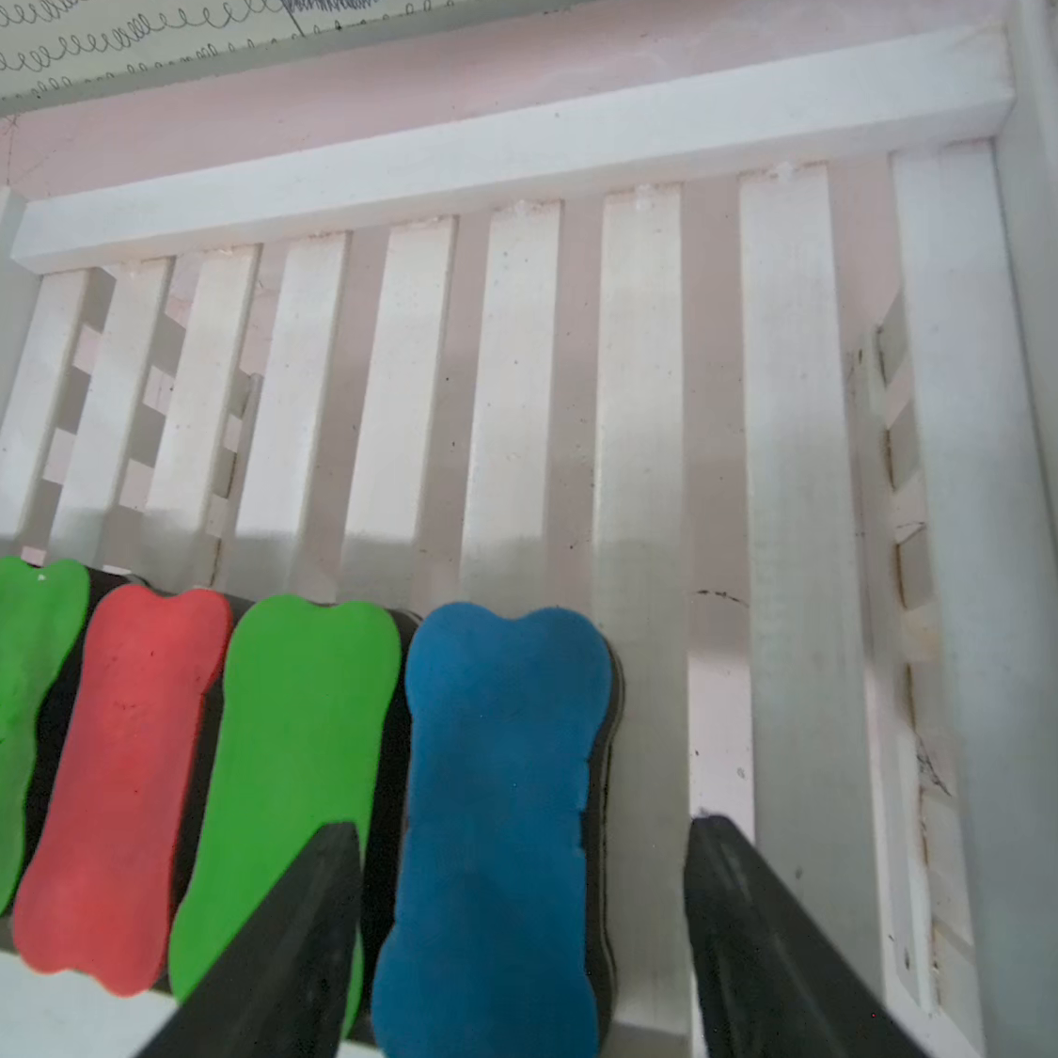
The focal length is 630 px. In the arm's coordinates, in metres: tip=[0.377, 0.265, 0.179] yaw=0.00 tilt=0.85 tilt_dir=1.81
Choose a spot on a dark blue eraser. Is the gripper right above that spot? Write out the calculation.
Dark blue eraser: pixel (503, 722)
Spot straight below the gripper: (534, 845)
Error right in the image ≈ -0.006 m
Error up in the image ≈ 0.018 m
Image right, in the arm's axes = (cos(yaw), sin(yaw)) = (cos(0.00), sin(0.00)) = (1.000, 0.000)
Image up, in the arm's axes = (-sin(yaw), cos(yaw)) = (0.000, 1.000)
Move = error right × image right + error up × image up = -0.006 × (1.000, 0.000) + 0.018 × (0.000, 1.000) = (-0.006, 0.018) m
Target = tip + move = (0.377, 0.265) + (-0.006, 0.018) = (0.371, 0.283) m
Distance to move = √((-0.006)² + 0.018²) = 0.019 m
Lined up (within 0.02 m)? 0.019 < 0.02, so yes
